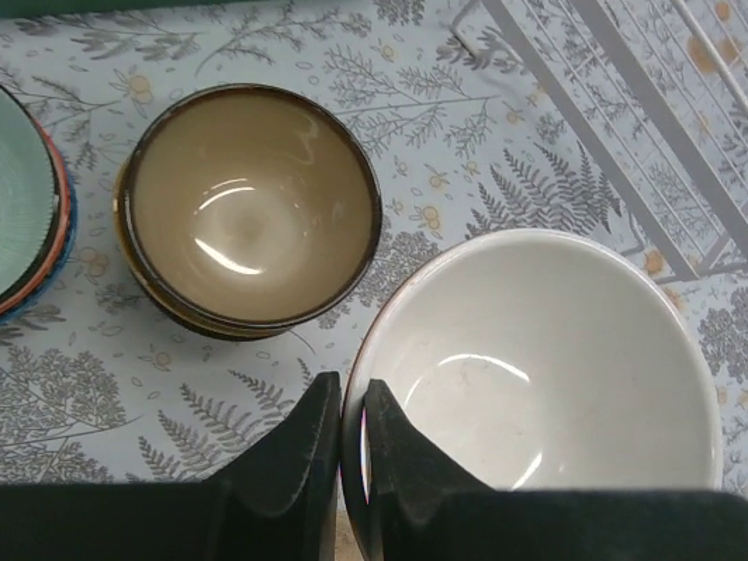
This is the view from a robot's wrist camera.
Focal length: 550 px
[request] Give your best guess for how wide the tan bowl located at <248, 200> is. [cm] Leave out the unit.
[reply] 11.5
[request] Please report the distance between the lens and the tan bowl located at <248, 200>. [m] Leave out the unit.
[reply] 0.287
